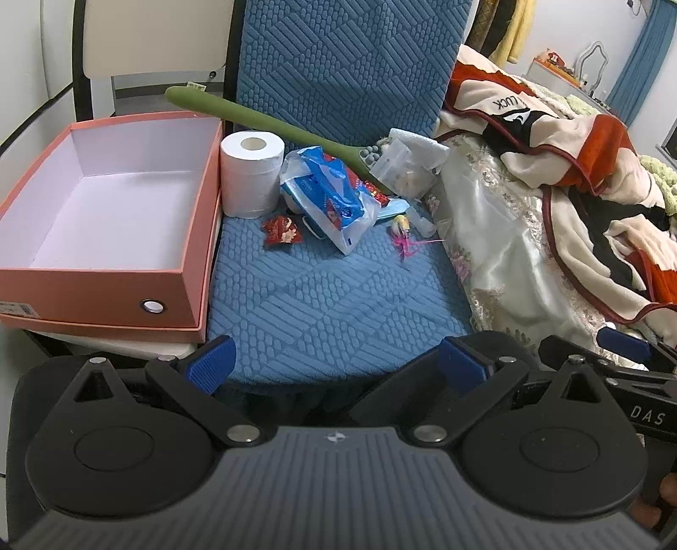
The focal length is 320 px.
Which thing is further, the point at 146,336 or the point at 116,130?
the point at 116,130

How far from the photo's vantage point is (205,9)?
0.336 m

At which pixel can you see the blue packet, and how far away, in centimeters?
(328, 199), 42.6 centimeters

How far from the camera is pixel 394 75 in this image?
1.494 ft

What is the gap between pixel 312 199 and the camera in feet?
1.410

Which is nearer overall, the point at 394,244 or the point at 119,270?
the point at 119,270

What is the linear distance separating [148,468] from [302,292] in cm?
35.2

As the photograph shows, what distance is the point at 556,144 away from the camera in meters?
0.352

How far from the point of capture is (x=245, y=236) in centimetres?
43.5

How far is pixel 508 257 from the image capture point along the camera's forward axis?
376 mm

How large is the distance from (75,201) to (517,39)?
1.951 m

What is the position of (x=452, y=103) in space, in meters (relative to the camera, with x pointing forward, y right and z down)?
(0.513, 0.213, -0.303)

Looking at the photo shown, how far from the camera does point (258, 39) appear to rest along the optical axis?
0.374 metres

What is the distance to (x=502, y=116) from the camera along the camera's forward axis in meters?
0.439

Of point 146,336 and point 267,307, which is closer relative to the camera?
point 146,336

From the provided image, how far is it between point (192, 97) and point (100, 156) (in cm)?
23.3

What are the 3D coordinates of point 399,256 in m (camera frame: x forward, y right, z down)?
(0.476, 0.092, -0.014)

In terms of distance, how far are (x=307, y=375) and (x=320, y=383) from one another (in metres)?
0.019
